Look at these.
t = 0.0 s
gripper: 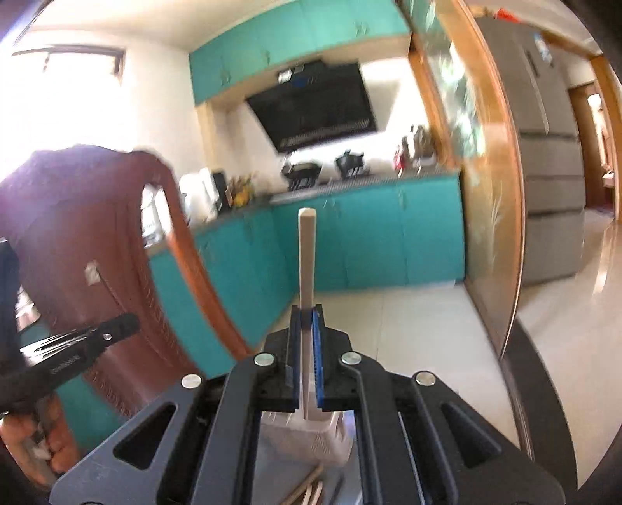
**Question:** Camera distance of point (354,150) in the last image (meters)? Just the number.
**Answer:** 1.74

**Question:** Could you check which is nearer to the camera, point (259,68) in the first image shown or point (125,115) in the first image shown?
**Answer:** point (125,115) in the first image shown

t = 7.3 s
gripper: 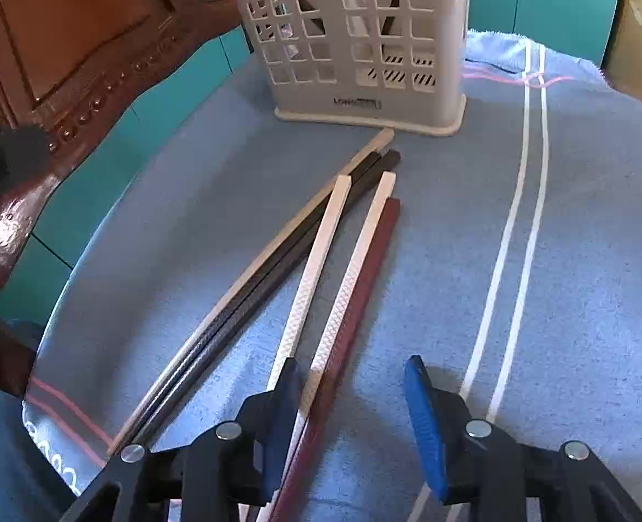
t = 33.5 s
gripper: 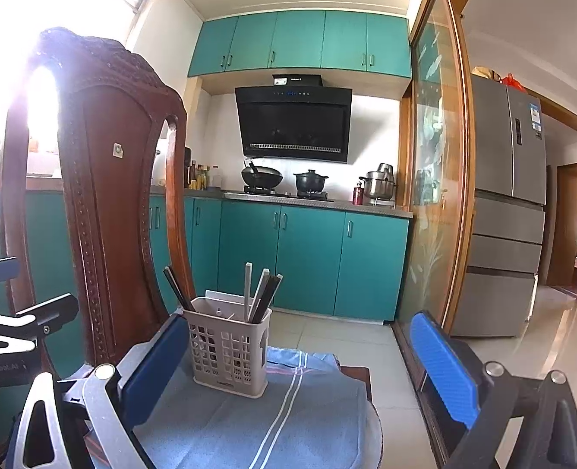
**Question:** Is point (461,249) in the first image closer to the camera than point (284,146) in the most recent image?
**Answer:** Yes.

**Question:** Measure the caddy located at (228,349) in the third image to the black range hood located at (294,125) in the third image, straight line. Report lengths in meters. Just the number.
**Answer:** 1.85

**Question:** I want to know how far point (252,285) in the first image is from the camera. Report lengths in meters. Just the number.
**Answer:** 1.32

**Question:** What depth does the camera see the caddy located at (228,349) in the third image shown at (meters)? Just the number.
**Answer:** 0.39

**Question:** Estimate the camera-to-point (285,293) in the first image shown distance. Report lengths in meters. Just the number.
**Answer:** 1.68

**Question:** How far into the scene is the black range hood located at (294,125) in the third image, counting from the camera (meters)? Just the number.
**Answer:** 1.92

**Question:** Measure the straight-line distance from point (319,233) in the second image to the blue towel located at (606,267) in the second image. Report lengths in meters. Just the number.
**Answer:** 0.14

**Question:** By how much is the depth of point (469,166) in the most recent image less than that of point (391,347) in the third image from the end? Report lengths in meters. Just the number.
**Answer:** 0.27

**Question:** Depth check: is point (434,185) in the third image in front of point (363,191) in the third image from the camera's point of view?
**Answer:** Yes.

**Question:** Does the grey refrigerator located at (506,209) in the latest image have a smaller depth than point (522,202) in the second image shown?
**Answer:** No.

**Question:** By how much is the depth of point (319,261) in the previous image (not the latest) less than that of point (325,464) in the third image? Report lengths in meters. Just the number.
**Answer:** 0.09

